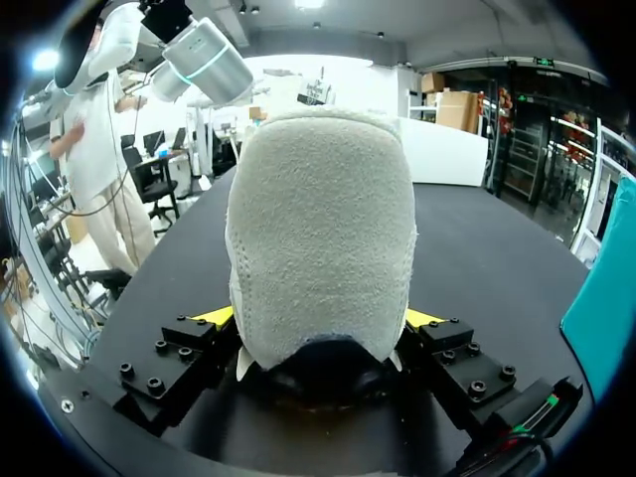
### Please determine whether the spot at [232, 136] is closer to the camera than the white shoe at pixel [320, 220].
No.

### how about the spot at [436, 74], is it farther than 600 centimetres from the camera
No.

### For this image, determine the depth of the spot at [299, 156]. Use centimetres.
5.4 centimetres.

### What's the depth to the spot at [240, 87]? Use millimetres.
305 millimetres.

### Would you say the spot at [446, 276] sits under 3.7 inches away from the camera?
No.

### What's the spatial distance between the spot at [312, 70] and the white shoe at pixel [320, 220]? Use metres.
1.795 metres.

